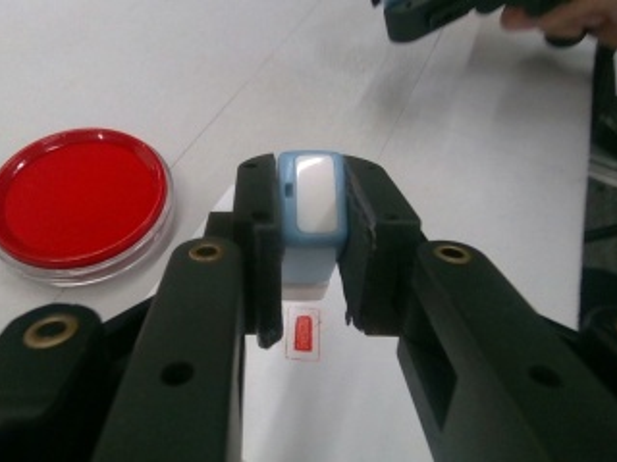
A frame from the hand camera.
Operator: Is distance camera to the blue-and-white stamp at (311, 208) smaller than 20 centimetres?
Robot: Yes.
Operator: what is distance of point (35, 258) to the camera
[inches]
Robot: Around 6.1 inches.
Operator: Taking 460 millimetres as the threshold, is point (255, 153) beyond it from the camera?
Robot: No.
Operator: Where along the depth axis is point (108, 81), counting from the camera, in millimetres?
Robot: Around 237 millimetres.
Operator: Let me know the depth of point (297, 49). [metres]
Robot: Around 0.278 metres.
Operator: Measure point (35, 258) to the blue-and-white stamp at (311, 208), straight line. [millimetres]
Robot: Around 120 millimetres.
